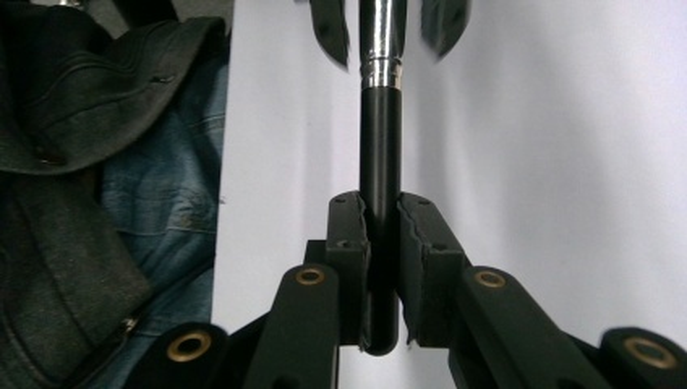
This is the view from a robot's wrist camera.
* **the surface at [580, 216] or the surface at [206, 271] nearer camera:** surface at [580, 216]
* **depth at the surface at [193, 245] (metres):** 0.275
* **distance camera to the surface at [41, 224] (metres):** 0.199
* **dist the surface at [206, 271] to the surface at [494, 185] (metres):** 0.231
* **the surface at [151, 226] distance from lens (metres):** 0.266
* **the surface at [91, 18] depth value (metres):** 0.294
